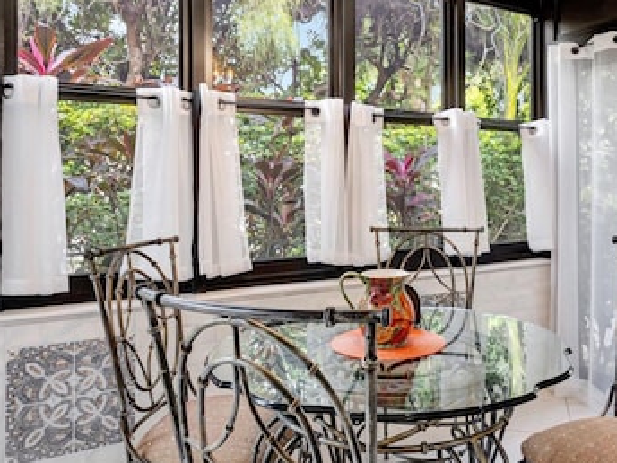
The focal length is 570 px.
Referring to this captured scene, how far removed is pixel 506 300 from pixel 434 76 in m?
1.33

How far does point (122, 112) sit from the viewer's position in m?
2.43

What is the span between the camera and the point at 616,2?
111 inches

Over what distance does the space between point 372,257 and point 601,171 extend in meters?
1.36

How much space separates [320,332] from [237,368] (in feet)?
3.04

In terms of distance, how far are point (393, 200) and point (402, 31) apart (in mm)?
913

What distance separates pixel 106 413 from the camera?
7.59 feet

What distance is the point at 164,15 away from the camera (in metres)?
2.48

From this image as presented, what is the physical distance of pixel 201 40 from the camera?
8.14 ft

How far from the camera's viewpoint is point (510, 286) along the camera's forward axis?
3180 millimetres

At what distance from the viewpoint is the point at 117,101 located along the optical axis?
2387mm

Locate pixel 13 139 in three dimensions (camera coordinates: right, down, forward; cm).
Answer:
(-103, -33, 216)

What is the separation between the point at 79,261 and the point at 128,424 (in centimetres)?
83

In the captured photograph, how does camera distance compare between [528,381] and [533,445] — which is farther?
[533,445]

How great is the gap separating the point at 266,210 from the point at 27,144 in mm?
999

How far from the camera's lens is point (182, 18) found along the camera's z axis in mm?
2483

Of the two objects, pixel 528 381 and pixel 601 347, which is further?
pixel 601 347

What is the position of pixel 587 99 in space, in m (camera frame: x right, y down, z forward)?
(1.57, -0.74, 3.04)

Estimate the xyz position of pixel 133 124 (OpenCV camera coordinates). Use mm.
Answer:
(-706, -443, 2439)

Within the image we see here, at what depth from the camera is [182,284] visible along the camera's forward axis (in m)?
2.49

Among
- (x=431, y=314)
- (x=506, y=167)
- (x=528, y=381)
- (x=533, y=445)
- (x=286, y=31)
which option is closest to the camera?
(x=528, y=381)

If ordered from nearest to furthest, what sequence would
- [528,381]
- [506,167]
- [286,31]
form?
1. [528,381]
2. [286,31]
3. [506,167]

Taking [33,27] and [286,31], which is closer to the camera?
[33,27]
